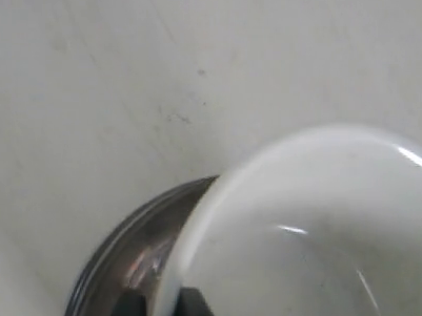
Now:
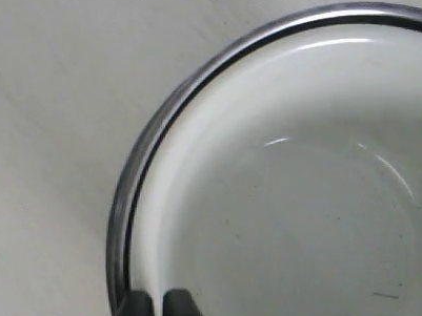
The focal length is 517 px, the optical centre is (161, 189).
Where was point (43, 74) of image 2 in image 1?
[2, 171]
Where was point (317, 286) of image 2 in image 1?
out of view
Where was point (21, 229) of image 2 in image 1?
out of view
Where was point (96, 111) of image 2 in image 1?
[43, 209]
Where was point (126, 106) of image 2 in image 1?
[71, 207]
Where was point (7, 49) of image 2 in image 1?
out of view
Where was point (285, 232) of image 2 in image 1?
out of view
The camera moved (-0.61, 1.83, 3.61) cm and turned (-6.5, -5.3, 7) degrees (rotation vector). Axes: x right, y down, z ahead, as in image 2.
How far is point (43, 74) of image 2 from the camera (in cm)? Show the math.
Same point in image 1: (2, 171)
Lens distortion: small
Without the rotation = (2, 171) rotated by (6.5, 5.3, -7) degrees = (47, 129)
Shift in y = 129 - 74 = 55 px
Pixels from centre = 129 - 189 = -60 px
Depth = (focal length * move down - pixels from centre * move ahead) / shift = (517 * 1.83 - (-60) * 3.61) / 55 = (946.11 - (-216.6)) / 55 = 1162.71 / 55 = 21.1 cm
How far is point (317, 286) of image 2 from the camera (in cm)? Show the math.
Same point in image 1: out of view, so can't triangulate
Estimated depth ~ 19.1 cm
